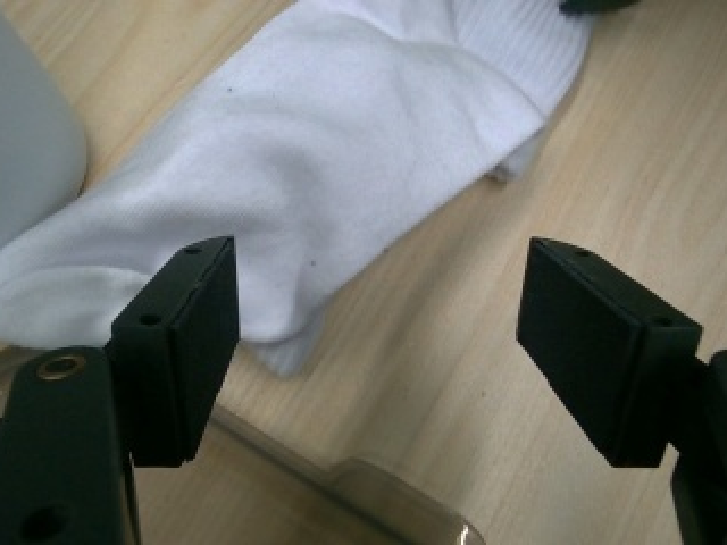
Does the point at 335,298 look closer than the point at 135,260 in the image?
No

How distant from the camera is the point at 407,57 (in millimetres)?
143

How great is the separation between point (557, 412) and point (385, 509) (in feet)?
0.17

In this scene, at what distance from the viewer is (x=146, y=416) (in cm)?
7.0

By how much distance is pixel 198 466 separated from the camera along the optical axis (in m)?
0.13

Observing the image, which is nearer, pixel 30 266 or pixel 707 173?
pixel 30 266

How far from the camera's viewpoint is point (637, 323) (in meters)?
0.07

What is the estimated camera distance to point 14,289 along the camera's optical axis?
0.11m

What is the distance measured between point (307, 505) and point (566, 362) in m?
0.08

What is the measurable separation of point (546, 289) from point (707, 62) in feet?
0.44

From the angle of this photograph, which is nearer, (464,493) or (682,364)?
(682,364)

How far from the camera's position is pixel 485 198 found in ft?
0.50

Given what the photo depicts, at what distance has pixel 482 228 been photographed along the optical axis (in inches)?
5.89

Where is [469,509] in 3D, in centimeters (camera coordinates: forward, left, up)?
(12.8, -2.7, -6.1)

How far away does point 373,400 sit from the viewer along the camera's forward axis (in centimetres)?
13.4

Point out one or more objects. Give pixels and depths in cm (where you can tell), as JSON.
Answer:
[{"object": "clear tray", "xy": [378, 500]}, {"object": "sock", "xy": [321, 146], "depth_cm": 13.1}]

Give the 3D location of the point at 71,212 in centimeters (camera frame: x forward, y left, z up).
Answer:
(11.5, 7.0, 1.4)

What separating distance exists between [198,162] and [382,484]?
93mm
